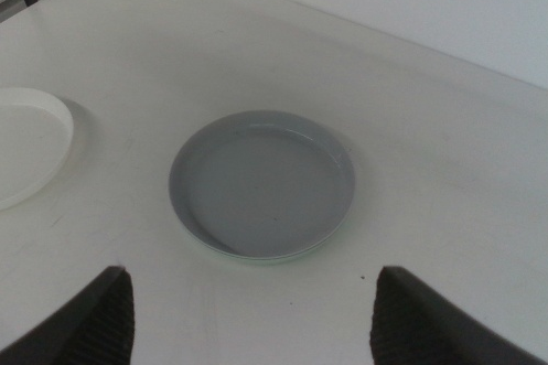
(1) In the direction the fingers point, how far is the grey-blue bowl seen at (x=260, y=183) ahead of the jaws? Report lengths in m. No need to be exact. Answer in JSON.
Solution: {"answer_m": 0.37}
